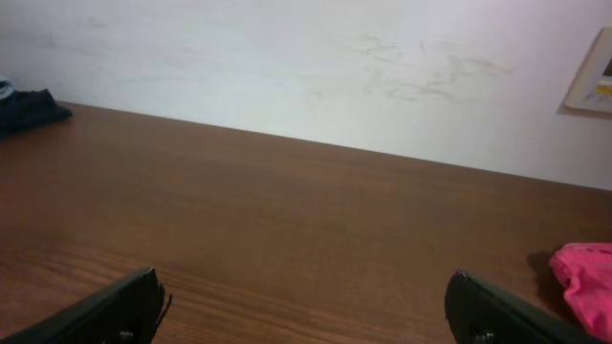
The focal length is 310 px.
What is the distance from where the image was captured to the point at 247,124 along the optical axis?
643mm

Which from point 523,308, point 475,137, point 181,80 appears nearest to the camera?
point 523,308

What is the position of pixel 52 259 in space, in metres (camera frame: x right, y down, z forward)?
(-0.253, 0.089, 0.309)

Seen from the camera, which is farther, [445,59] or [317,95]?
[317,95]

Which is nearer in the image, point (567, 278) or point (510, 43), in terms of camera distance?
point (567, 278)

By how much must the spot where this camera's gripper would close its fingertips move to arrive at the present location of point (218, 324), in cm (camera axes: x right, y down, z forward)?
(-7.3, 9.8, 17.1)

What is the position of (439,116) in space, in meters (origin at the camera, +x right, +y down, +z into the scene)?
(0.248, -0.100, 0.563)

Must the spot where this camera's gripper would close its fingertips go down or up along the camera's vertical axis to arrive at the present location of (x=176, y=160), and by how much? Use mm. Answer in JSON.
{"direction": "up", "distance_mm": 53}

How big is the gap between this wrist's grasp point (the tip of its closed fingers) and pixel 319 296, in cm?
22.6

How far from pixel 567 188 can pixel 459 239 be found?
1.061 ft

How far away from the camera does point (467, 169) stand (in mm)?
589

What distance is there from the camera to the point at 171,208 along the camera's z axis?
1.309ft

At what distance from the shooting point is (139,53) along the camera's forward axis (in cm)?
61.5

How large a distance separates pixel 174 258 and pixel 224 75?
39.3 cm

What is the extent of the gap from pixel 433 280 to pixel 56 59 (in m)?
0.820

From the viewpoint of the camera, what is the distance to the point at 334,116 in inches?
23.62

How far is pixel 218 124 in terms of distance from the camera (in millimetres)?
655

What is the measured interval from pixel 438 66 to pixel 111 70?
25.30 inches

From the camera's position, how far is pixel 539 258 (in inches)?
15.13

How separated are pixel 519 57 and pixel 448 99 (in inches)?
4.71

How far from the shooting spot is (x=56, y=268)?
11.79 inches

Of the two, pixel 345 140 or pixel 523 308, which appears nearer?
pixel 523 308

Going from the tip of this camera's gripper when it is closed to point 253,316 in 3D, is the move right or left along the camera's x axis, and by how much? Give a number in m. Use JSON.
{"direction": "left", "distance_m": 0.044}

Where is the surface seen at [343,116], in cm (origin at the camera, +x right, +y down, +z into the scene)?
(7.8, -10.5, 59.6)

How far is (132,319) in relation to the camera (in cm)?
8.0

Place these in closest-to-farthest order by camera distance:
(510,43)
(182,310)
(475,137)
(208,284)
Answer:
1. (182,310)
2. (208,284)
3. (510,43)
4. (475,137)

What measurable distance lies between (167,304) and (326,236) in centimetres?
18.7
